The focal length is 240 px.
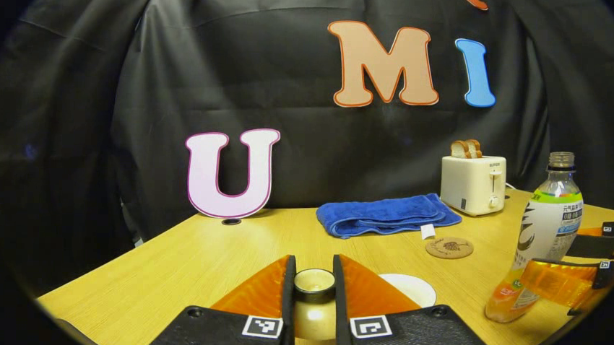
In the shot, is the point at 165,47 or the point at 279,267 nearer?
the point at 279,267

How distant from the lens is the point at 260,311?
0.09 meters

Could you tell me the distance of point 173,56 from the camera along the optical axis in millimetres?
616

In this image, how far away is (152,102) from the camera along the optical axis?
0.59 m

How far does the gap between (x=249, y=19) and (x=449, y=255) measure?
0.91m

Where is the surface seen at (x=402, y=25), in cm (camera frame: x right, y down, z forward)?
(32.9, -56.7, 59.3)

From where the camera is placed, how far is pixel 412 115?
0.64 metres

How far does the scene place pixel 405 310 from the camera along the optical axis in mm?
83

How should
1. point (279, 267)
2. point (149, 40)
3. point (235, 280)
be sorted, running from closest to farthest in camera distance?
1. point (279, 267)
2. point (235, 280)
3. point (149, 40)

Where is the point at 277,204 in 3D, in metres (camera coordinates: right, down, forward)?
(-0.091, 0.115, 0.712)

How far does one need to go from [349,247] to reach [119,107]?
2.536ft

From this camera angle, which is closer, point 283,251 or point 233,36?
point 283,251

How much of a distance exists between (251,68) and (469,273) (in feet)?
2.58

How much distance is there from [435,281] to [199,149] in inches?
28.09

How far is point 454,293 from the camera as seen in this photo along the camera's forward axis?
0.21 metres

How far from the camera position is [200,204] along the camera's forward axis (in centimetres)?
63.3

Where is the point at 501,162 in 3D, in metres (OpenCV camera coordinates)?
(0.478, -0.015, 0.422)

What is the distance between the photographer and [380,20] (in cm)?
58.9

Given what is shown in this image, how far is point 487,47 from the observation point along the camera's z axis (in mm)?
585

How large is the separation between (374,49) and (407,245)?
0.63m

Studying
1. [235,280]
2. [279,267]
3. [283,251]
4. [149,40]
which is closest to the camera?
[279,267]

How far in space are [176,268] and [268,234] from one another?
237 millimetres
